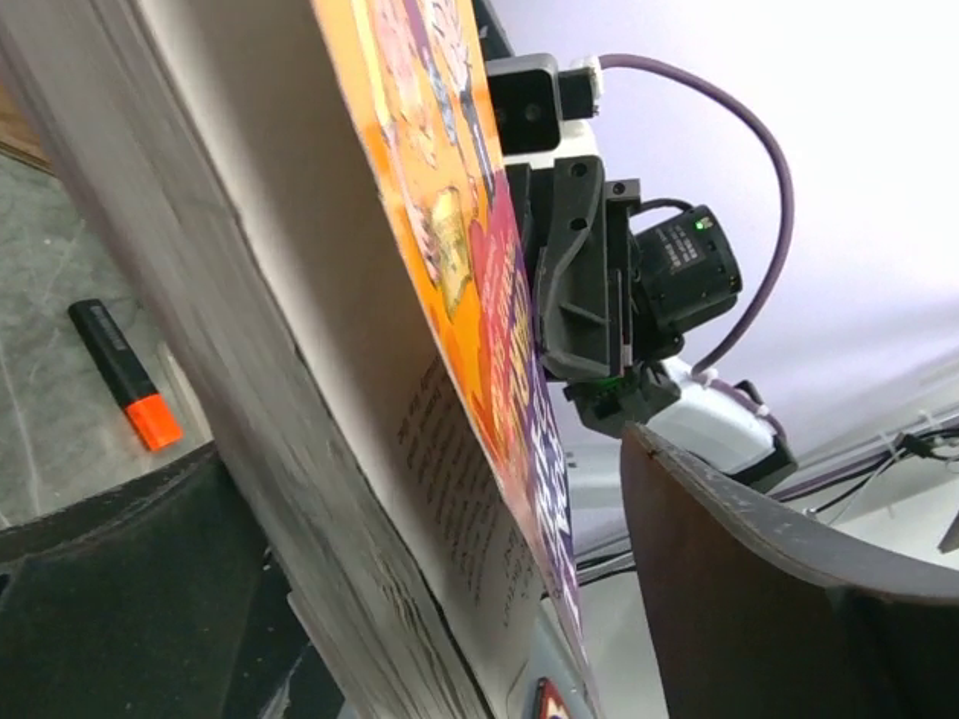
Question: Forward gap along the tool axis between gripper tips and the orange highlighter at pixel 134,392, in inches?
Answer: 6.3 in

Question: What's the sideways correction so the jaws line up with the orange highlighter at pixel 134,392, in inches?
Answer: 8.3 in to the left

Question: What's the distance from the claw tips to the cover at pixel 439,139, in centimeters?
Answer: 6.4 cm

